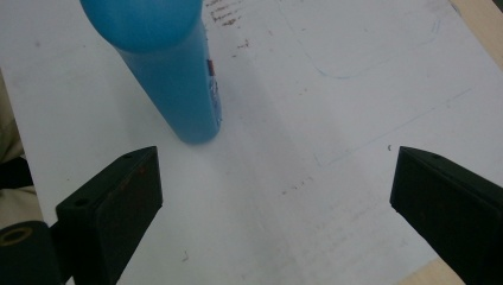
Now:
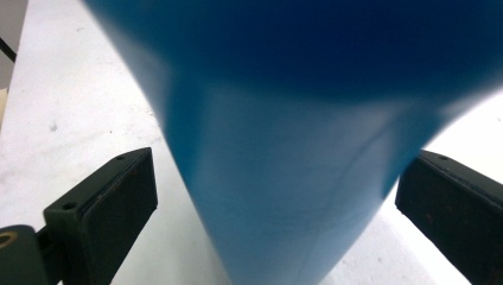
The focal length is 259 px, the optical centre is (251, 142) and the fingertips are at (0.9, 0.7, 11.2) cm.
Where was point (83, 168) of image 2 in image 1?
[72, 73]
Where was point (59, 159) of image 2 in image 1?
[52, 68]
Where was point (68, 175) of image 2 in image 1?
[63, 78]
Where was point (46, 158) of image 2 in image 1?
[41, 67]
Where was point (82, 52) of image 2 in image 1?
out of view
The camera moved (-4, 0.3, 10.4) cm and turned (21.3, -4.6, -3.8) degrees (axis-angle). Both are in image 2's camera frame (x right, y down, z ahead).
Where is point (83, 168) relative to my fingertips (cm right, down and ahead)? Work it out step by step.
Match in image 1: (72, 73)
Lens distortion: small
With the camera's turn undone = (72, 73) rotated by (-21.3, 4.6, 3.8) degrees = (108, 162)
Shift in x = 108 − 83 = 25 px
Pixels from centre = 108 − 251 = -143 px
Depth = (focal length × move right − pixels from centre × move ahead) ÷ shift = (259 × (-4) − (-143) × 10.4) ÷ 25 = (-1036 − (-1487.2)) ÷ 25 = 451.2 ÷ 25 = 18.0 cm
Right of the camera = (x − centre x) × depth ÷ focal length = (83 − 251) × 18.0 ÷ 259 = -11.7 cm
Down from the camera = (y − centre y) × depth ÷ focal length = (168 − 142) × 18.0 ÷ 259 = 1.8 cm
From the fingertips = (right, down, depth) − fingertips = (-11.7, 1.8, 18.0) − (0.9, 0.7, 11.2) = (-12.6, 1.1, 6.8) cm
If I closed now, would that point be between the fingertips? no
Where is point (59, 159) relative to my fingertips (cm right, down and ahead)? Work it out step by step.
Match in image 1: (52, 68)
Lens distortion: small
With the camera's turn undone = (52, 68) rotated by (-21.3, 4.6, 3.8) degrees = (92, 156)
Shift in x = 92 − 59 = 33 px
Pixels from centre = 92 − 251 = -159 px
Depth = (focal length × move right − pixels from centre × move ahead) ÷ shift = (259 × (-4) − (-159) × 10.4) ÷ 33 = (-1036 − (-1653.6)) ÷ 33 = 617.6 ÷ 33 = 18.7 cm
Right of the camera = (x − centre x) × depth ÷ focal length = (59 − 251) × 18.7 ÷ 259 = -13.9 cm
Down from the camera = (y − centre y) × depth ÷ focal length = (159 − 142) × 18.7 ÷ 259 = 1.2 cm
From the fingertips = (right, down, depth) − fingertips = (-13.9, 1.2, 18.7) − (0.9, 0.7, 11.2) = (-14.8, 0.5, 7.5) cm
If I closed now, would that point be between the fingertips? no
